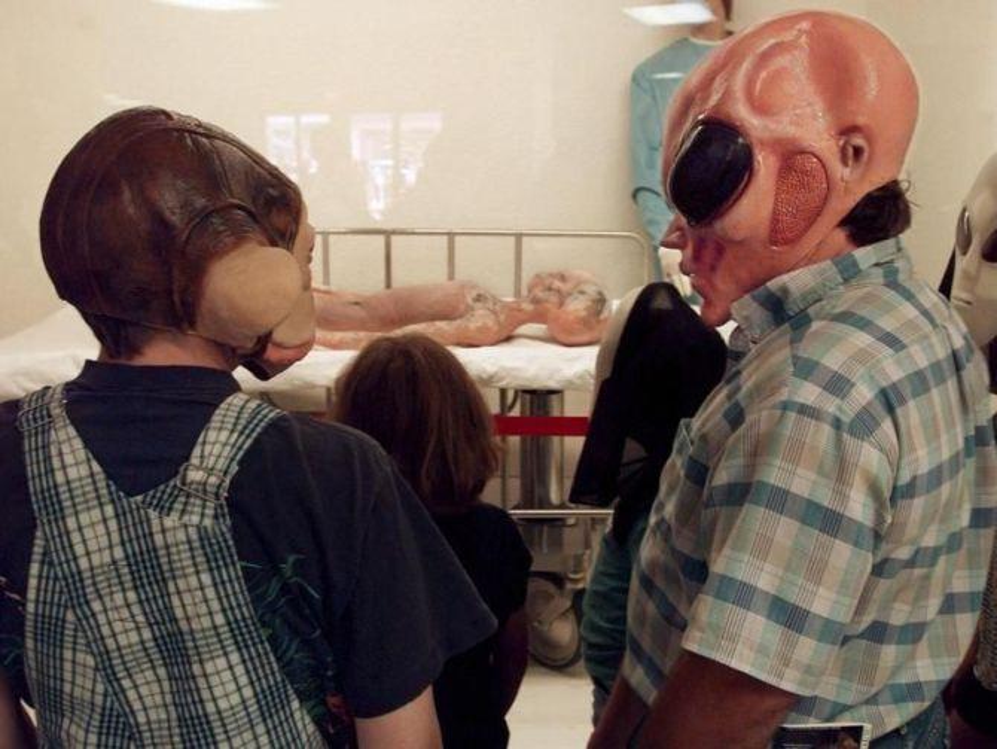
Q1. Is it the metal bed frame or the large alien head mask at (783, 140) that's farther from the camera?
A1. the metal bed frame

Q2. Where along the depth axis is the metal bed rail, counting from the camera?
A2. roughly 400 centimetres

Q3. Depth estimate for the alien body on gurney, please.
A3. roughly 351 centimetres

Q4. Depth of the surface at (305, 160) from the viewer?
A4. roughly 397 centimetres

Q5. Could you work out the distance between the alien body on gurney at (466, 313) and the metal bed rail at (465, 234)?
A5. roughly 54 centimetres

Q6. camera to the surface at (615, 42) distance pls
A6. roughly 394 centimetres

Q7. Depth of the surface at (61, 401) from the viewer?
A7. roughly 168 centimetres

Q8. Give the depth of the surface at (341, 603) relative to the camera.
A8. roughly 170 centimetres

